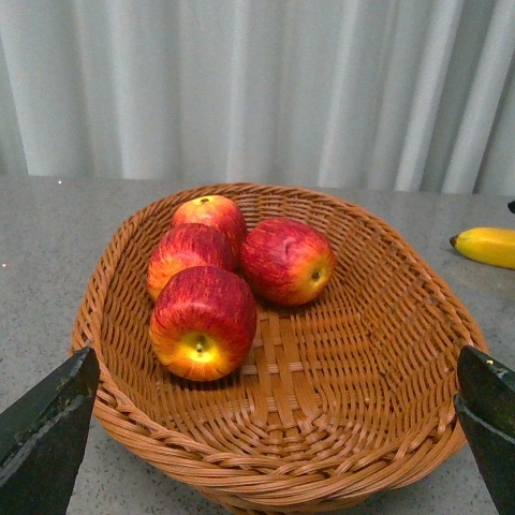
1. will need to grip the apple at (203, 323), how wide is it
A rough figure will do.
Approx. 6 cm
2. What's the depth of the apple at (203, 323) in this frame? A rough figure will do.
Approx. 24 cm
